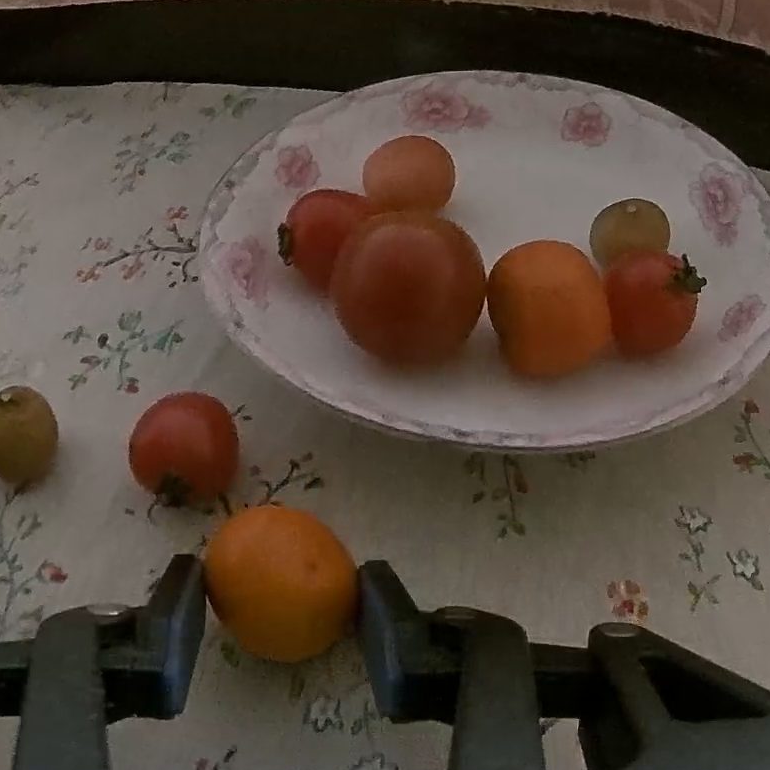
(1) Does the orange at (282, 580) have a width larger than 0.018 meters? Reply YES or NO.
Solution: YES.
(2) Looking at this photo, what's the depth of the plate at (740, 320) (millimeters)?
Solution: Around 176 millimeters.
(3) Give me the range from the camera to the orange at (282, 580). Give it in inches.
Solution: It's 5.2 inches away.
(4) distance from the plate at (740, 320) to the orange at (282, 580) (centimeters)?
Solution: Close to 14.5 centimeters.
